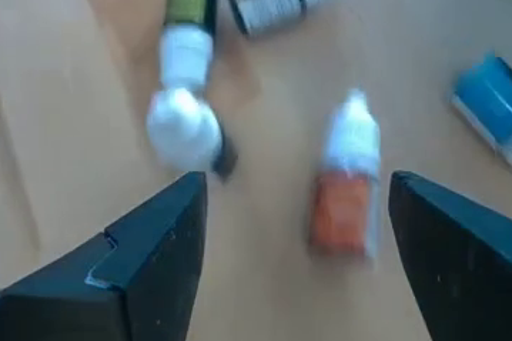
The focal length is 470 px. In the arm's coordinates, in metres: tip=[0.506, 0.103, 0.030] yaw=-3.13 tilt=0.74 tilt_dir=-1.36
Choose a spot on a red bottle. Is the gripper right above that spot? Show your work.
Red bottle: at (342, 190)
Where the gripper would land: (316, 214)
Offset right in the image ~ 0.008 m
Offset up in the image ~ 0.006 m
Image right, in the arm's axes = (cos(yaw), sin(yaw)) = (cos(-3.13), sin(-3.13)) = (-1.000, -0.012)
Image up, in the arm's axes = (-sin(yaw), cos(yaw)) = (0.012, -1.000)
Move = offset right * image right + offset up * image up = 0.008 * (-1.000, -0.012) + 0.006 * (0.012, -1.000) = (-0.008, -0.006) m
New position = tip + move = (0.506, 0.103) + (-0.008, -0.006) = (0.498, 0.097) m
Length of the move = sqrt((-0.008)**2 + (-0.006)**2) = 0.010 m
Lined up (within 0.02 m)? 0.010 < 0.02, so yes
